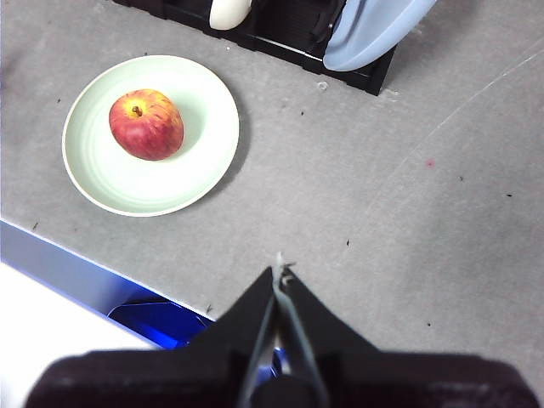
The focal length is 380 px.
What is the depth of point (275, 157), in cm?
44.4
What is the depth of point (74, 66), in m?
0.486
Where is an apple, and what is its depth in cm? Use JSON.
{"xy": [145, 124], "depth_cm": 38.3}
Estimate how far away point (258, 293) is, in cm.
10.7
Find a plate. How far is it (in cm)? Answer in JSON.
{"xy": [200, 161], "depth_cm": 43.8}
